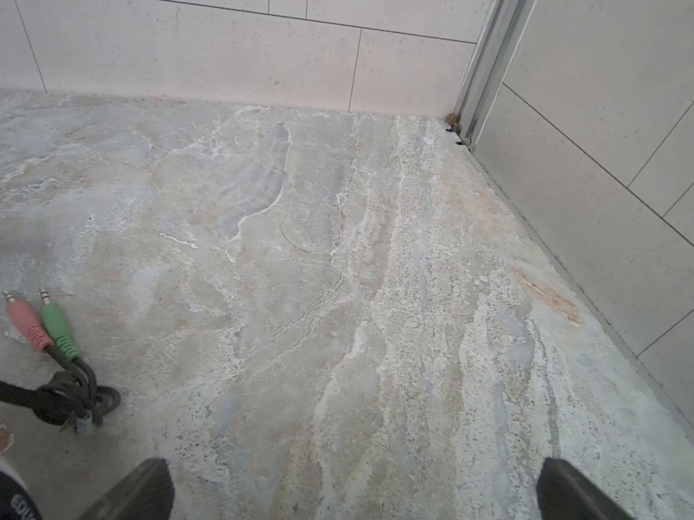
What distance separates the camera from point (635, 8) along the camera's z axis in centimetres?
30.3

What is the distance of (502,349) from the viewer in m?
0.235

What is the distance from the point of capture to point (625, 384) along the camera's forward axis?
232mm

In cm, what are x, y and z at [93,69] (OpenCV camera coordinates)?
(-24.8, -17.4, 37.5)

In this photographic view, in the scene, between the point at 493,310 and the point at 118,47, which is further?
the point at 118,47

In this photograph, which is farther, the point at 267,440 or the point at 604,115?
the point at 604,115

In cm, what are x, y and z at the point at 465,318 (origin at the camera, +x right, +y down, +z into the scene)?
(7.8, 3.7, 24.7)

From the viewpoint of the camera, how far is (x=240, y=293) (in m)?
0.230

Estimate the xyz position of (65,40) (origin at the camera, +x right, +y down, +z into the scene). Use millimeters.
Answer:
(-260, -190, 355)

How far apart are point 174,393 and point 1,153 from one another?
23.6 cm

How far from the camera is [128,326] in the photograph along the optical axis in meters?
0.202

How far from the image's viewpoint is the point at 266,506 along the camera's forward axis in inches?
6.15

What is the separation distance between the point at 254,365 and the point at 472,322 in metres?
0.139

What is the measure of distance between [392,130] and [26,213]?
321 mm

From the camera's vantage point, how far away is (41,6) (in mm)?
336

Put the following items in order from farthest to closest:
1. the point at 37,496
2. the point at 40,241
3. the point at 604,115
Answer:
the point at 604,115
the point at 40,241
the point at 37,496

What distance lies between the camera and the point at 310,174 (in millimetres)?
330

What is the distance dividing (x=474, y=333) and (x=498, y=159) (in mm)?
286

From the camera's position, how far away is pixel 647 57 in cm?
29.7

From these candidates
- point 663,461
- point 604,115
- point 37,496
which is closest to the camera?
point 37,496

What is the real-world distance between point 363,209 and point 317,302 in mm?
102

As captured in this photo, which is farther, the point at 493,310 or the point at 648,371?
the point at 648,371

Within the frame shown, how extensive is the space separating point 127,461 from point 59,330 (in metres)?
0.074
